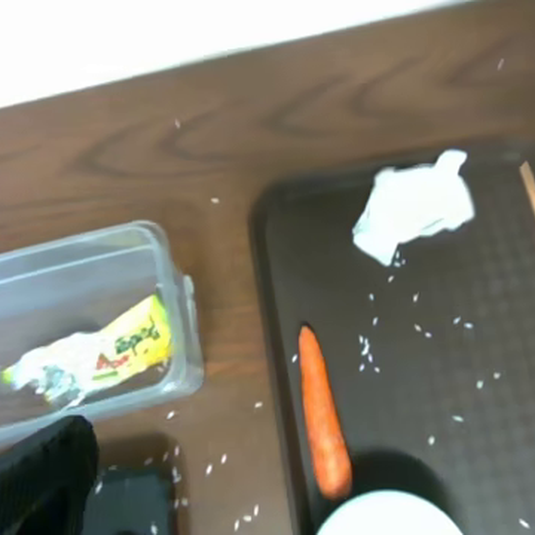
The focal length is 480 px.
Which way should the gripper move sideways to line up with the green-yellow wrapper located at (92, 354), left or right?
left
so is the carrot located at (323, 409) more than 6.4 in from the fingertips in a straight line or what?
yes
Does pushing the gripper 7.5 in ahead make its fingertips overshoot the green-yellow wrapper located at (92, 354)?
no
